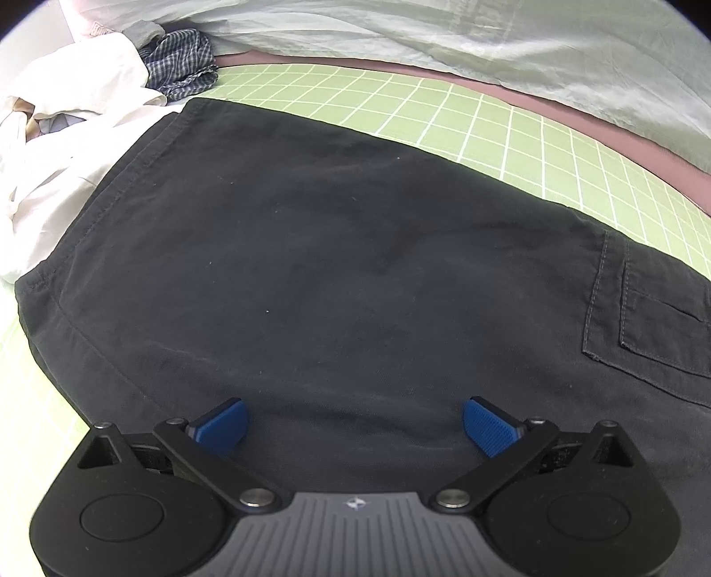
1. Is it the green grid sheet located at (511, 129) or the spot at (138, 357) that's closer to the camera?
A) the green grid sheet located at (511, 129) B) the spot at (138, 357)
B
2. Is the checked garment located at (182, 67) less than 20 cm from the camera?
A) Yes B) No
B
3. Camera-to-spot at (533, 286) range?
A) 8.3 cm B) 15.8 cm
B
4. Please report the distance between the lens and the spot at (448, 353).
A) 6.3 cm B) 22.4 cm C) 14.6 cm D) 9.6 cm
C
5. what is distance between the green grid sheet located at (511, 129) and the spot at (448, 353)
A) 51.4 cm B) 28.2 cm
B
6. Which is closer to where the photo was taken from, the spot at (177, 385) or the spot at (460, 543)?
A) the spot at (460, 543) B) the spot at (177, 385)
A
